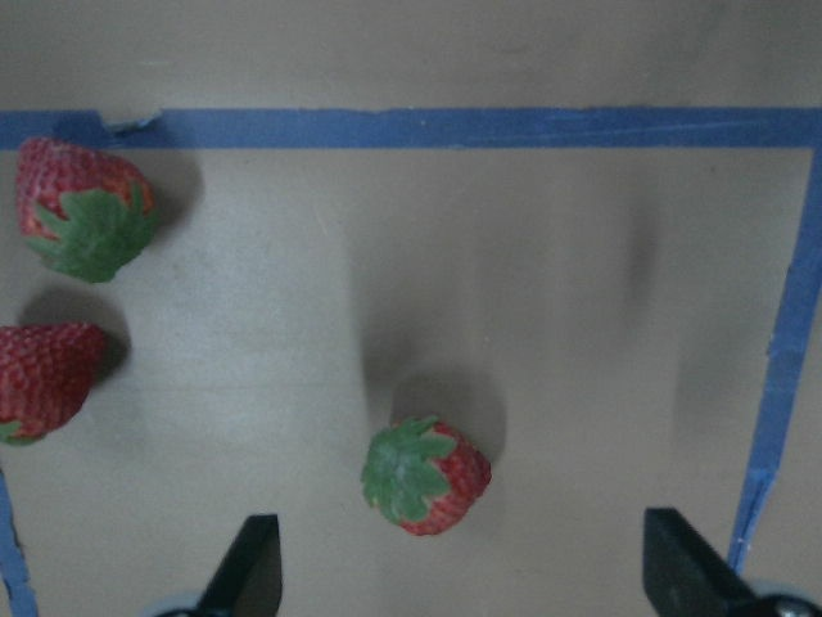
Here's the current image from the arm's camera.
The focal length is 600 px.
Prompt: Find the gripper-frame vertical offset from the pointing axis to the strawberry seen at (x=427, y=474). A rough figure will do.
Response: Up by 16mm.

